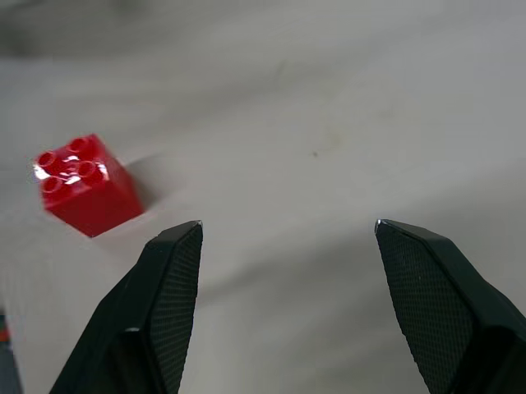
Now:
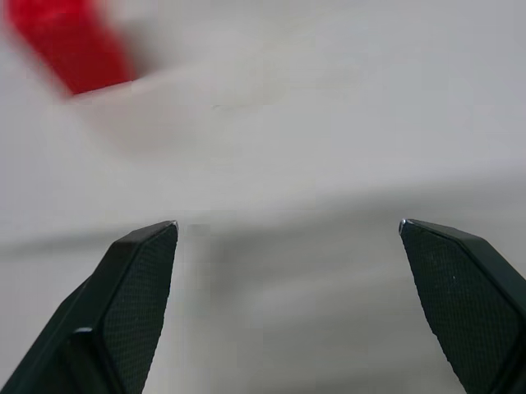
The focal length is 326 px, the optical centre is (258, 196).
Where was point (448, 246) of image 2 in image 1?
on the gripper
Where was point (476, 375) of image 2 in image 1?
on the gripper
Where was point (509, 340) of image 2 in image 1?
on the gripper
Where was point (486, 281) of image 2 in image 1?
on the gripper
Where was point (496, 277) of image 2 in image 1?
on the gripper
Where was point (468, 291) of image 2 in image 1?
on the gripper
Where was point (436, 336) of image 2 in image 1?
on the gripper
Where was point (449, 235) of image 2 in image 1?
on the gripper
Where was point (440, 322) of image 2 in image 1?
on the gripper
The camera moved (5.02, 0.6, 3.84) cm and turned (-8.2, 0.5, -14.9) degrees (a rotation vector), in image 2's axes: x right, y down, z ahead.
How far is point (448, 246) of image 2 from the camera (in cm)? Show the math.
In image 1: it moves with the camera, so can't triangulate
Depth by eye ≈ 7.6 cm
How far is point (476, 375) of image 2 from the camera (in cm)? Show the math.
In image 1: it moves with the camera, so can't triangulate
Depth by eye ≈ 6.5 cm
